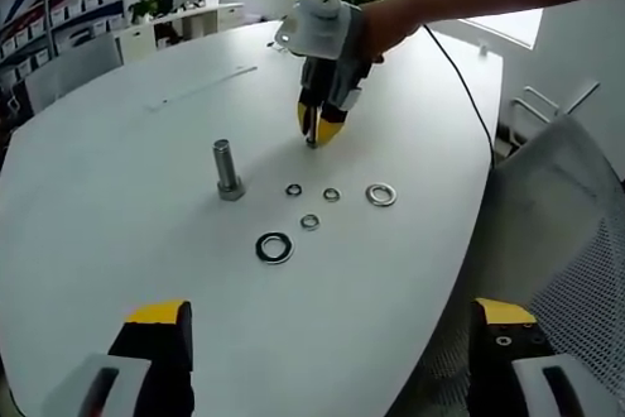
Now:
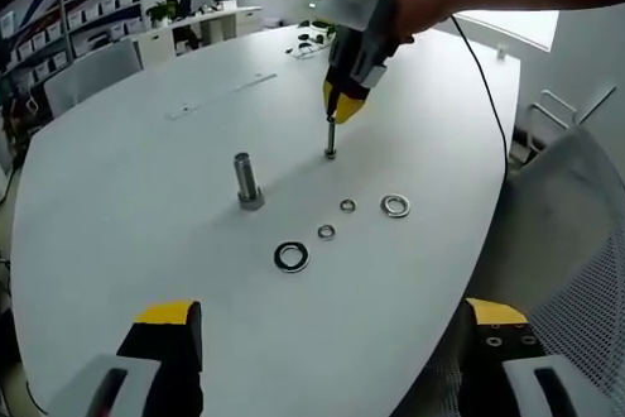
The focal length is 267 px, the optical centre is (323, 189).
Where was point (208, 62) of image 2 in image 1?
[189, 56]
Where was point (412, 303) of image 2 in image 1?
[401, 294]
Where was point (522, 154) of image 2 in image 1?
[503, 149]
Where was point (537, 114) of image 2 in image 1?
[519, 109]
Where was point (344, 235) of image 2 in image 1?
[328, 225]
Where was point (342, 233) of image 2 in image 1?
[327, 222]
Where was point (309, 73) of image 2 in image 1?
[291, 65]
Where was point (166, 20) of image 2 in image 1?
[147, 17]
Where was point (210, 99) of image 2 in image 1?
[190, 91]
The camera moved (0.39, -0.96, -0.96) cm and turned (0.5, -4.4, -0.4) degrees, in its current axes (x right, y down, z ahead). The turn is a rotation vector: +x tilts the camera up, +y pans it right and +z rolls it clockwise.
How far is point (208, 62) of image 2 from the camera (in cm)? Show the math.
In image 1: (189, 56)
Lens distortion: too large to triangulate
Depth by eye ≈ 77.2 cm
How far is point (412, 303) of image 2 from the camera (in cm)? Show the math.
In image 1: (401, 294)
Lens distortion: too large to triangulate
Depth by eye ≈ 21.7 cm
